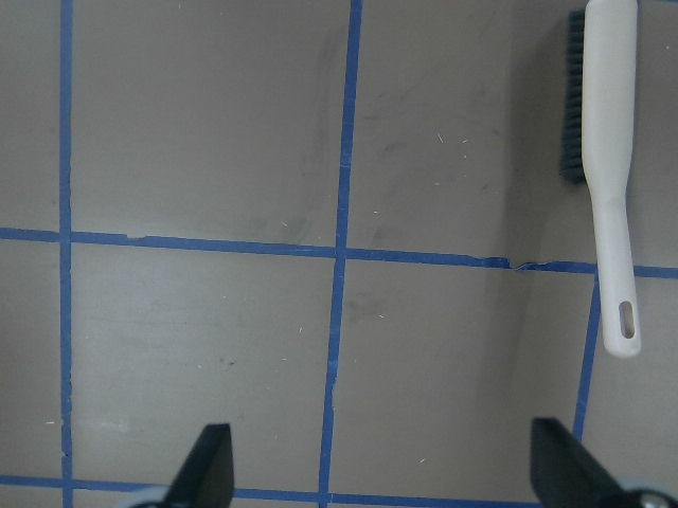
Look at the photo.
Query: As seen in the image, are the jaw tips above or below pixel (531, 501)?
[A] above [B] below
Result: [A]
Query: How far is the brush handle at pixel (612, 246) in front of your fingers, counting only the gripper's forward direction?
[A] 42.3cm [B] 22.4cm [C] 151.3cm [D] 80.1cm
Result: [B]
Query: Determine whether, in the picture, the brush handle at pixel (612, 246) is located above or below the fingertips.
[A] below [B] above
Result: [B]
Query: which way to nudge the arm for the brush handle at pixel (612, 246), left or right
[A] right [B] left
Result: [A]
